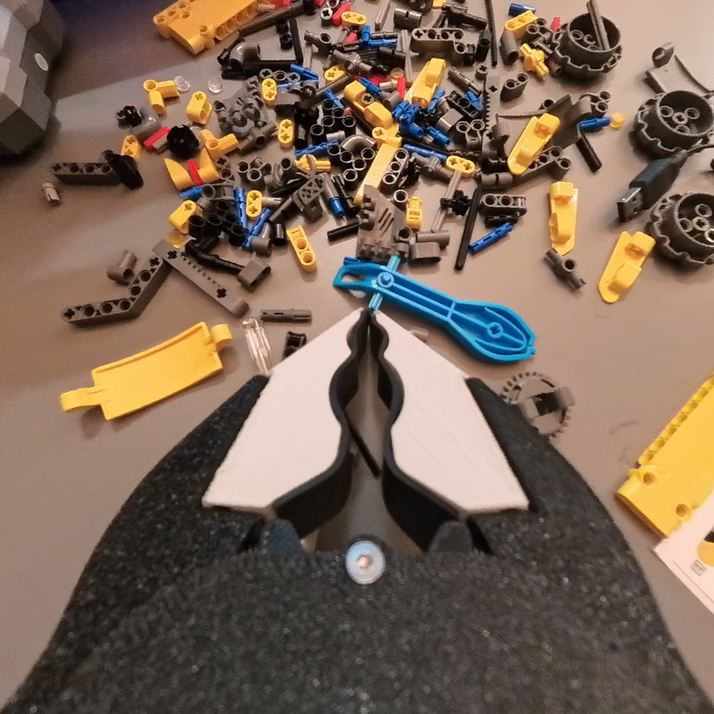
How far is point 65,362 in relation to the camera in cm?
16.4

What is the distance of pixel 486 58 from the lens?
7.69 inches

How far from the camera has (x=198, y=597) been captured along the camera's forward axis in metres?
0.050

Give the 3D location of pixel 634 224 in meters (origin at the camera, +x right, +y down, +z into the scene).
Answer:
(0.146, -0.070, 0.169)

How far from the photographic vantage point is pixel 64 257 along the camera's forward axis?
176mm

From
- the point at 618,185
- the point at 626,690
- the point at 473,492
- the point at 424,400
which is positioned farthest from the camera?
the point at 618,185

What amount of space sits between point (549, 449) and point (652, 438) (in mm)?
116

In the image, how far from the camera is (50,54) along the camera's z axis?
0.632ft

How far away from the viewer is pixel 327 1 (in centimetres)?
20.0

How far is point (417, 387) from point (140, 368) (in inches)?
5.20

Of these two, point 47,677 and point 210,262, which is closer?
point 47,677

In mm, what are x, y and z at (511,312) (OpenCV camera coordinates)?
(72, -21, 153)

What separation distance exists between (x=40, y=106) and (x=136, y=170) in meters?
0.057

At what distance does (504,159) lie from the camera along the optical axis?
17.3 cm

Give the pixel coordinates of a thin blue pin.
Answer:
(377, 302)

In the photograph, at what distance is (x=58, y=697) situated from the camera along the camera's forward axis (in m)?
0.045

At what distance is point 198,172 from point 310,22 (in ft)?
0.422

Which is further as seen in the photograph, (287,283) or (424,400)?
(287,283)
